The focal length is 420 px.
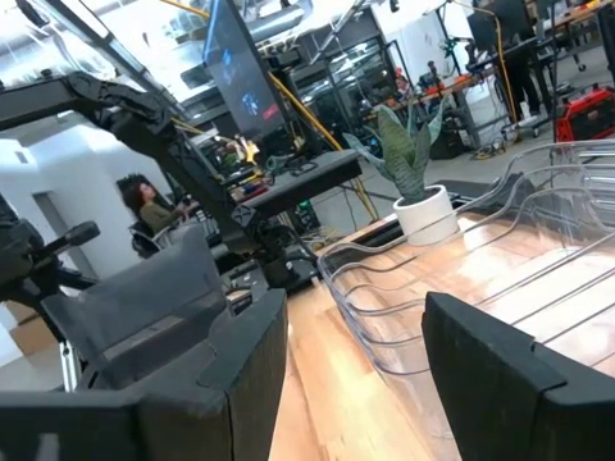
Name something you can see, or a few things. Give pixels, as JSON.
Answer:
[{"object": "clear baskets", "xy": [529, 256]}]

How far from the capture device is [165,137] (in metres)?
0.632

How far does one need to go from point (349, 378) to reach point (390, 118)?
0.411 m

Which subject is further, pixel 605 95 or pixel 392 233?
pixel 605 95

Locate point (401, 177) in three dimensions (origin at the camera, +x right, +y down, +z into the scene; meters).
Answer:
(0.160, -0.090, 0.699)

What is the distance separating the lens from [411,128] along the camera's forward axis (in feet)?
2.296

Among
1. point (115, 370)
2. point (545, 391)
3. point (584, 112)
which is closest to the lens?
point (545, 391)

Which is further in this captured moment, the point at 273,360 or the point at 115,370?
the point at 115,370

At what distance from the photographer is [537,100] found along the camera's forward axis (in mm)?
3696

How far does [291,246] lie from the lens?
0.882 meters

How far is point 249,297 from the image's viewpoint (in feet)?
2.469

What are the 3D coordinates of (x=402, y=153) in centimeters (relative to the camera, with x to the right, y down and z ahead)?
(15.9, -12.8, 68.3)

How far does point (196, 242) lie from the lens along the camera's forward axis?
58.6 cm

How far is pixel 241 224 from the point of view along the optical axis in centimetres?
70.6

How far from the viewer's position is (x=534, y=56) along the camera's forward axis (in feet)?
11.743

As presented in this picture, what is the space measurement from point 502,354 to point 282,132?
1096 millimetres

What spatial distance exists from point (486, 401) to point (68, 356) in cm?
78.7

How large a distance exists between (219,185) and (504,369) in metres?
0.664
